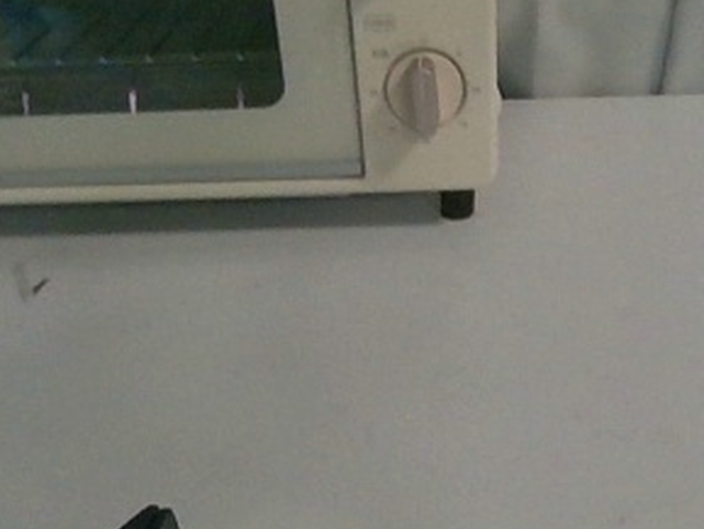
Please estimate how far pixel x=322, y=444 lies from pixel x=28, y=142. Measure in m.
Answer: 0.229 m.
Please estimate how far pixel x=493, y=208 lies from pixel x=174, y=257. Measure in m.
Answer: 0.182 m.
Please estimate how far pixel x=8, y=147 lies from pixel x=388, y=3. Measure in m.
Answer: 0.203 m.
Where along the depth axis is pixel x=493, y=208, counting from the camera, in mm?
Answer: 562 mm.
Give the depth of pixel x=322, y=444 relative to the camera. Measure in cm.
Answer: 38.8 cm.
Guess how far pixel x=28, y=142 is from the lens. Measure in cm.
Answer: 50.1 cm.
